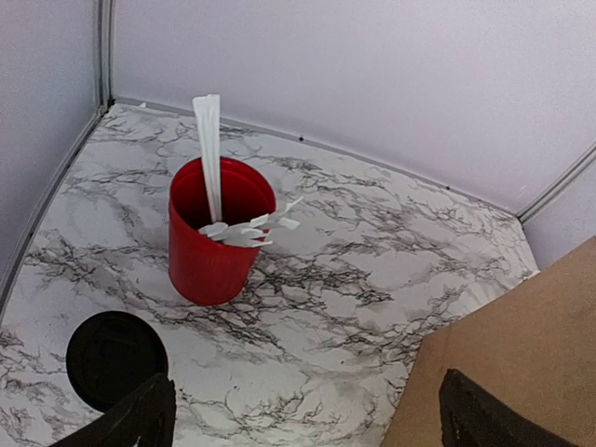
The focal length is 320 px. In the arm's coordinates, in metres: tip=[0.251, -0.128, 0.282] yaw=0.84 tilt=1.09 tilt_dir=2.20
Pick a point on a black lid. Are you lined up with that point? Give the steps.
Black lid: at (115, 353)
Spot straight below the gripper: (219, 412)
Error right in the image ≈ -0.100 m
Error up in the image ≈ 0.030 m
Image right, in the arm's axes = (cos(yaw), sin(yaw)) = (cos(0.84), sin(0.84)) = (0.667, 0.745)
Image up, in the arm's axes = (-sin(yaw), cos(yaw)) = (-0.745, 0.667)
Move = error right × image right + error up × image up = -0.100 × (0.667, 0.745) + 0.030 × (-0.745, 0.667) = (-0.089, -0.054) m
New position = tip + move = (0.251, -0.128) + (-0.089, -0.054) = (0.162, -0.182) m
Length of the move = √((-0.089)² + (-0.054)²) = 0.104 m
Lined up (within 0.02 m)? 0.104 ≥ 0.02, so no
